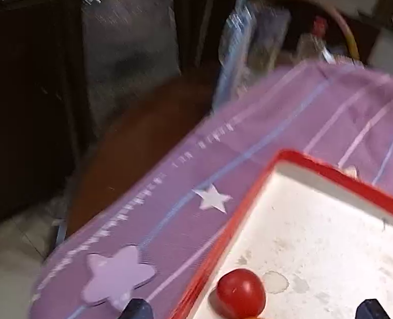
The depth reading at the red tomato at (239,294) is 18.1 cm.
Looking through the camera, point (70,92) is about 56.3 cm away.
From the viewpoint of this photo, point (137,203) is 28.3 cm away.
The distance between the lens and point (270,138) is 36.0 cm.
